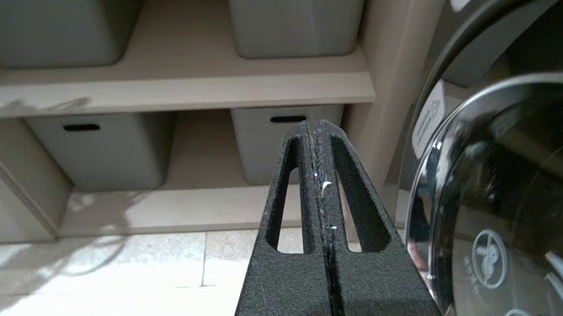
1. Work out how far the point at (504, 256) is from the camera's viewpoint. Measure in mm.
327 mm or so.
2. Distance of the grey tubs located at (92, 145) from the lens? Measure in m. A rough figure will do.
Approximately 0.85 m.
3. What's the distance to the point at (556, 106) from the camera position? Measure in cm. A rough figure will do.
26 cm, roughly.
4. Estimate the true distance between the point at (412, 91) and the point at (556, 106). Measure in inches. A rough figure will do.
About 12 in apart.
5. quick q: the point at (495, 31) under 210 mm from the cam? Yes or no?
No.
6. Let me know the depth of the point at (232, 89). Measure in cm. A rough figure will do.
Around 66 cm.
